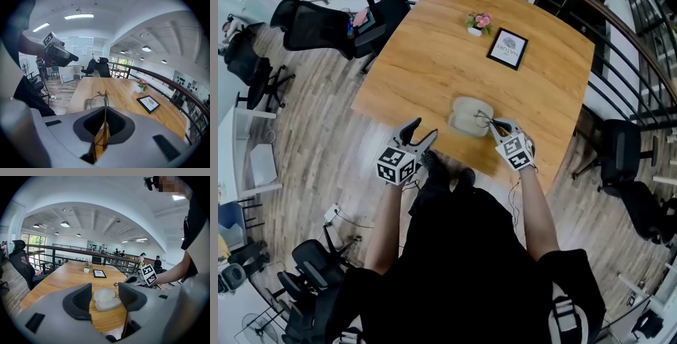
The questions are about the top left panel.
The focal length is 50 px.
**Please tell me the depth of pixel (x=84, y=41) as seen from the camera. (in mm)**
Roughly 2267 mm from the viewpoint.

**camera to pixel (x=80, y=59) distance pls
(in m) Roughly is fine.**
I'd estimate 2.67 m.

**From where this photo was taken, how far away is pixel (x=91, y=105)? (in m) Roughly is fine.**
Pixel (x=91, y=105) sits about 0.24 m away.

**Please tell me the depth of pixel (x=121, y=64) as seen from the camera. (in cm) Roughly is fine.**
The camera is 168 cm from pixel (x=121, y=64).

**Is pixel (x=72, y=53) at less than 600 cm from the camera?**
yes

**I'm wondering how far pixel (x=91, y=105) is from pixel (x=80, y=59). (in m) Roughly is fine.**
3.20 m or so.

